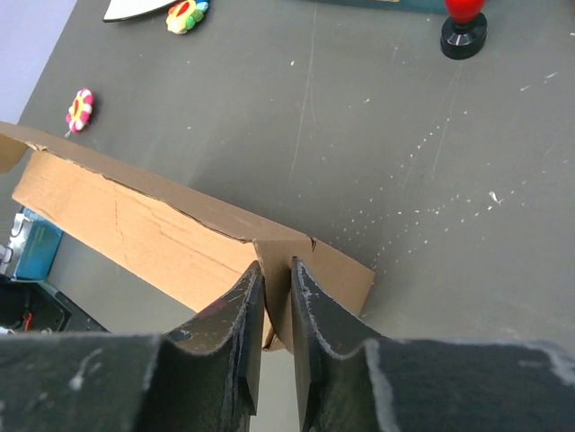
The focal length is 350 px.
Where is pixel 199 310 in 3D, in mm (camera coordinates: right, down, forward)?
(-47, 48, 187)

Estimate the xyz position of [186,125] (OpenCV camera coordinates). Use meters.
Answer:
(-0.137, -0.126, 0.475)

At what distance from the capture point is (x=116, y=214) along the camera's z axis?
0.753ft

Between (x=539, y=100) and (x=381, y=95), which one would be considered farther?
(x=381, y=95)

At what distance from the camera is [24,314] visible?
1.623 feet

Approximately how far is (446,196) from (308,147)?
0.154 meters

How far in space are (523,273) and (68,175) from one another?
36.6 cm

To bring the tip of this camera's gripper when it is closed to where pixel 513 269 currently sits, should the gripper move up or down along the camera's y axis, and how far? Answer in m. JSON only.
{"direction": "down", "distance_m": 0.022}

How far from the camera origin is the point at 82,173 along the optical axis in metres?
0.253

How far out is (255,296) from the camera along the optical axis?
106 millimetres

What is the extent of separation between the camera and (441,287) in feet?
1.015

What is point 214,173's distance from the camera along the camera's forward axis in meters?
0.438

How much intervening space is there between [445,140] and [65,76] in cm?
64.2

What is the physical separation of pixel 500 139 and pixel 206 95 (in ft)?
1.159

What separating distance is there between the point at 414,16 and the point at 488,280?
28.4cm

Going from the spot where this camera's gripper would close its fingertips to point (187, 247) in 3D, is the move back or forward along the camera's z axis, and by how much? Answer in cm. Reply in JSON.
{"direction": "forward", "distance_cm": 5.1}

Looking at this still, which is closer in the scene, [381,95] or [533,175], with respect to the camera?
[533,175]

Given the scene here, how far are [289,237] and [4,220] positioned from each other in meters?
0.661

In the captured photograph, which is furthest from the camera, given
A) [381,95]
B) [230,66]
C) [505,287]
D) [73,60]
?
[73,60]

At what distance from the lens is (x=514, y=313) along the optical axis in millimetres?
284

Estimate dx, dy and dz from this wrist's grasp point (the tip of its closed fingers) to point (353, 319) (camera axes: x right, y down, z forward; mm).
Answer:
(20, 5, -62)

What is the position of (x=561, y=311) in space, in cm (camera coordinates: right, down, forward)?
(21.4, 7.2, 27.2)

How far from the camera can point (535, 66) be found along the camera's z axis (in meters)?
0.318

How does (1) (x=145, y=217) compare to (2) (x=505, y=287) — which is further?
(2) (x=505, y=287)

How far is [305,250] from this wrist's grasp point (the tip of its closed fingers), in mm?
21

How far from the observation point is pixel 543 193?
29.4 centimetres

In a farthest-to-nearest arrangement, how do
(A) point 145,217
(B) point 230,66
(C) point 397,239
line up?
(B) point 230,66 > (C) point 397,239 > (A) point 145,217
